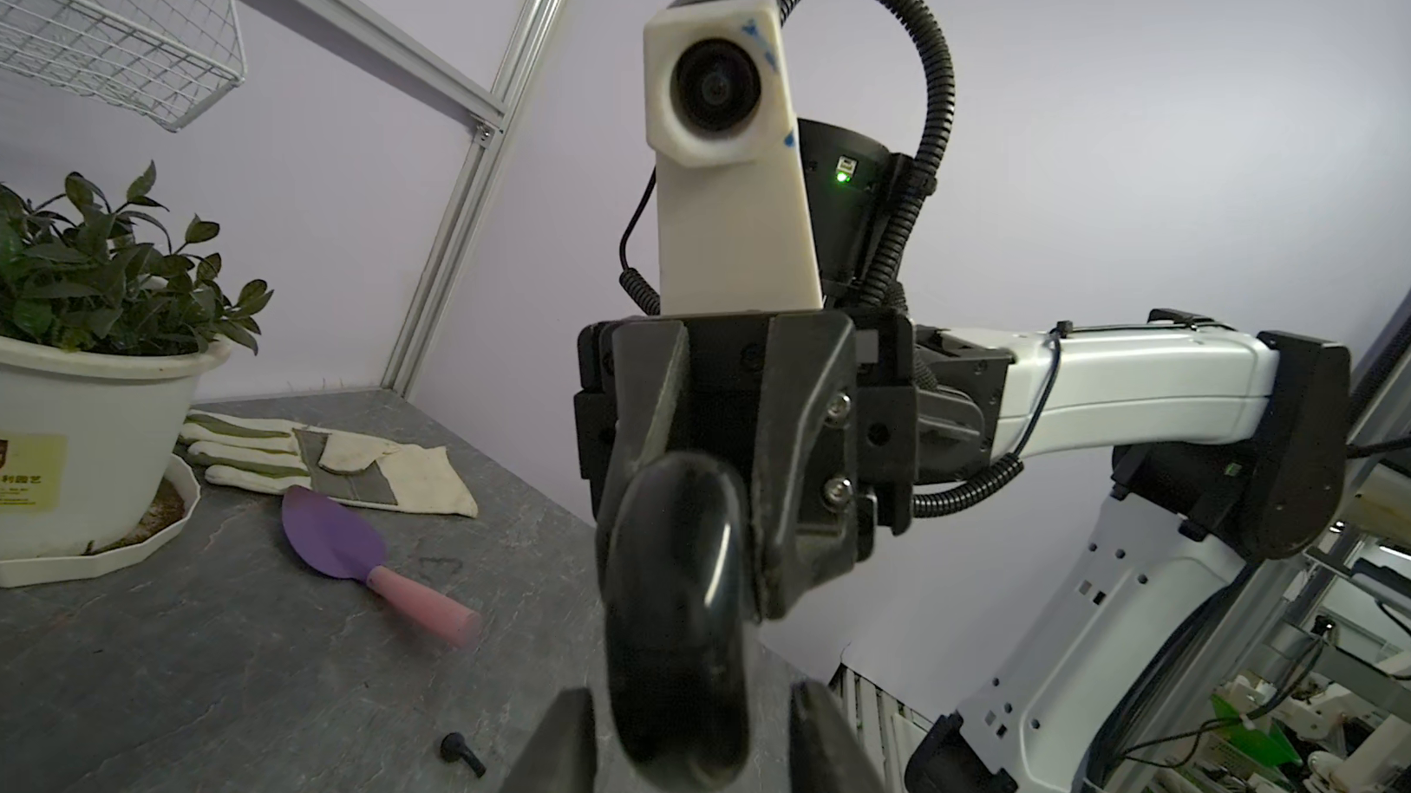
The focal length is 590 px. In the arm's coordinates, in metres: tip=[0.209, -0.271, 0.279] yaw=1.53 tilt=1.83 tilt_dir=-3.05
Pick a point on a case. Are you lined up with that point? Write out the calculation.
Case: pixel (682, 595)
Spot straight below the gripper: (676, 726)
Offset right in the image ≈ -0.010 m
Offset up in the image ≈ -0.008 m, after correcting for the viewing angle (in raw pixels, the point is above the landing spot)
Image right, in the arm's axes = (cos(yaw), sin(yaw)) = (cos(1.53), sin(1.53)) = (0.041, 0.999)
Image up, in the arm's axes = (-sin(yaw), cos(yaw)) = (-0.999, 0.041)
Move = offset right × image right + offset up × image up = -0.010 × (0.041, 0.999) + (-0.008) × (-0.999, 0.041) = (0.008, -0.010) m
New position = tip + move = (0.209, -0.271) + (0.008, -0.010) = (0.217, -0.281) m
Distance to move = √(0.008² + (-0.010)²) = 0.013 m
Lined up (within 0.02 m)? 0.013 < 0.02, so yes
